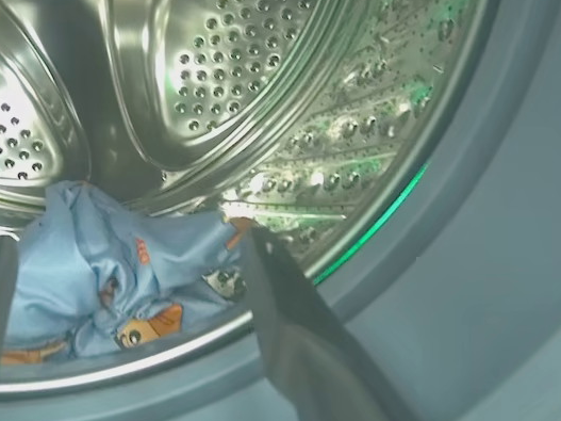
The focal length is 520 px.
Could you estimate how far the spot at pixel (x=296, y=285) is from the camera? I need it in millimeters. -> ~91 millimeters
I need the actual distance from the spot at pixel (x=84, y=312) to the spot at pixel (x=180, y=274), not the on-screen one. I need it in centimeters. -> ~5.3 centimeters
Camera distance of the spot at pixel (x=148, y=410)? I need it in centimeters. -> ~18.4 centimeters
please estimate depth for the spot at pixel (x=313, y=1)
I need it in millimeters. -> ~430 millimeters
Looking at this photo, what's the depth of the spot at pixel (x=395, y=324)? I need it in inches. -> ~6.1 inches
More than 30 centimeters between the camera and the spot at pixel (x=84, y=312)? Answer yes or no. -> no
